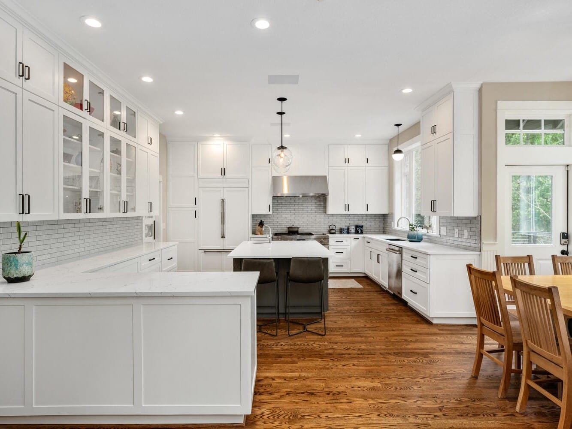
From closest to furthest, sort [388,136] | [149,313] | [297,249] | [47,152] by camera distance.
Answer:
[149,313] < [47,152] < [297,249] < [388,136]

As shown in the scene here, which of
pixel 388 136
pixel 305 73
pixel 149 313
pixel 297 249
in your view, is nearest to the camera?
pixel 149 313

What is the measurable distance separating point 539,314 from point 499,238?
1.98 meters

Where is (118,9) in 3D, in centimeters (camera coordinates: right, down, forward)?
(-120, -147, 236)

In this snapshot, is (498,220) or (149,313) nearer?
(149,313)

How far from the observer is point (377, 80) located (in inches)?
144

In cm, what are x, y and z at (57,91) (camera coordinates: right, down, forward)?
(-190, -103, 274)

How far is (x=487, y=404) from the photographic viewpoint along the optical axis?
2.34 metres

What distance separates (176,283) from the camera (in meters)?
2.21

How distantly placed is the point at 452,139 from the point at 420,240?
1.74m

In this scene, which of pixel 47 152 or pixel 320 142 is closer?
pixel 47 152

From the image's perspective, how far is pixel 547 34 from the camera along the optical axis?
273 centimetres

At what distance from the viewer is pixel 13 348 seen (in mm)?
2021

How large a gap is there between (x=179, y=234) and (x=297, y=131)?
296cm

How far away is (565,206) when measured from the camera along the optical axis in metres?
3.74

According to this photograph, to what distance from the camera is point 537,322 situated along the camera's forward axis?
2037 millimetres

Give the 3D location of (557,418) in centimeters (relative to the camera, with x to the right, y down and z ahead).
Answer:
(180, 135, 218)

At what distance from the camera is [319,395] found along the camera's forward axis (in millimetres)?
2461

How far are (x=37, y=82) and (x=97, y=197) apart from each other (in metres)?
1.22

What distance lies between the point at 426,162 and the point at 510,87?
1.23 m

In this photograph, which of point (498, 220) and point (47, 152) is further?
point (498, 220)

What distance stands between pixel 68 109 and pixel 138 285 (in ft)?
6.02

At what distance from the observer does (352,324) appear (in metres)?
4.01
